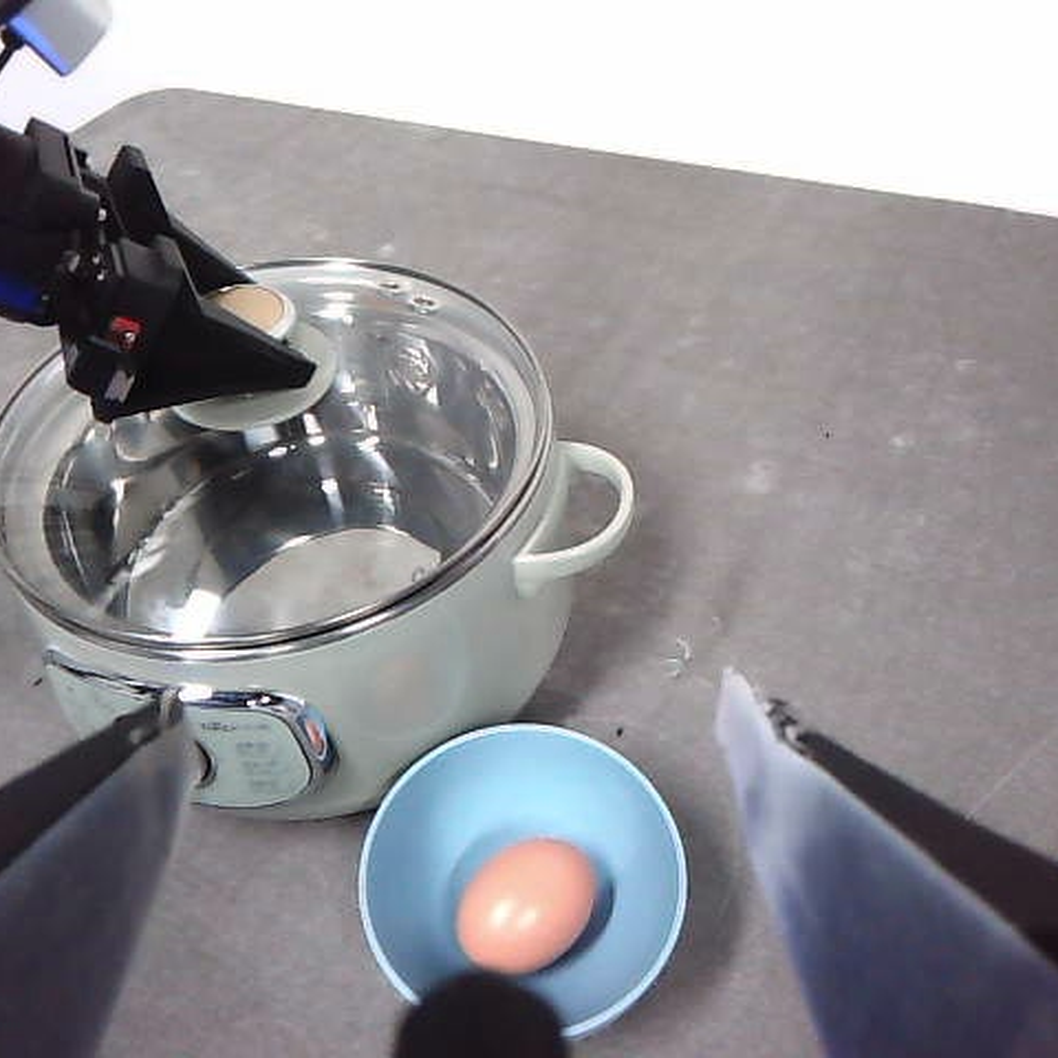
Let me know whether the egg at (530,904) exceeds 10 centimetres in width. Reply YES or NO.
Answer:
NO
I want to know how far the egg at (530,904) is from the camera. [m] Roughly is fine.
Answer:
Somewhere near 0.37 metres.
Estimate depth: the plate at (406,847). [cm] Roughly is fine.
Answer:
Roughly 40 centimetres.
